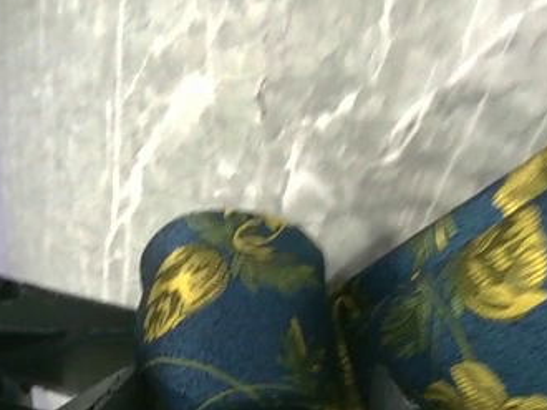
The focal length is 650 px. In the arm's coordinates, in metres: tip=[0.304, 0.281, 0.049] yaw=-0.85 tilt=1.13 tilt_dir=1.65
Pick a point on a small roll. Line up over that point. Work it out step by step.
Small roll: pixel (237, 362)
Spot straight below the gripper: (338, 363)
Error right in the image ≈ 0.010 m (measured parallel to the ground, though from here the point appears left of the landing spot)
Error up in the image ≈ 0.011 m
Image right, in the arm's axes = (cos(yaw), sin(yaw)) = (cos(-0.85), sin(-0.85)) = (0.660, -0.751)
Image up, in the arm's axes = (-sin(yaw), cos(yaw)) = (0.751, 0.660)
Move = error right * image right + error up * image up = 0.010 * (0.660, -0.751) + 0.011 * (0.751, 0.660) = (0.015, 0.000) m
Goal = tip + move = (0.304, 0.281) + (0.015, 0.000) = (0.319, 0.281) m
Distance to move = sqrt(0.015^2 + 0.000^2) = 0.015 m
Lined up before moving (within 0.02 m)? 0.015 < 0.02, so yes
